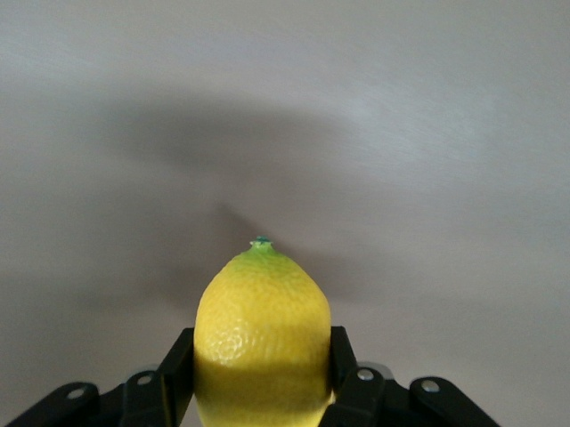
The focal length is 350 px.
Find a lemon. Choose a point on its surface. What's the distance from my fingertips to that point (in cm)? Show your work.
Where the fingertips would meet: at (264, 340), depth: about 16.4 cm
Lemon: at (262, 329), depth: about 12.9 cm
Ahead = object depth - fingertip depth = 12.9 - 16.4 = -3.5 cm
Right of the fingertips: about 0.1 cm
Down from the fingertips: about -1.7 cm
Total distance = sqrt(ahead^2 + right^2 + down^2) = sqrt((-3.5)^2 + 0.1^2 + (-1.7)^2) = 3.9 cm
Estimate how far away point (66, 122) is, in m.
0.218
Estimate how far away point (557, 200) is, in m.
0.213
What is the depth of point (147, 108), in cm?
21.4
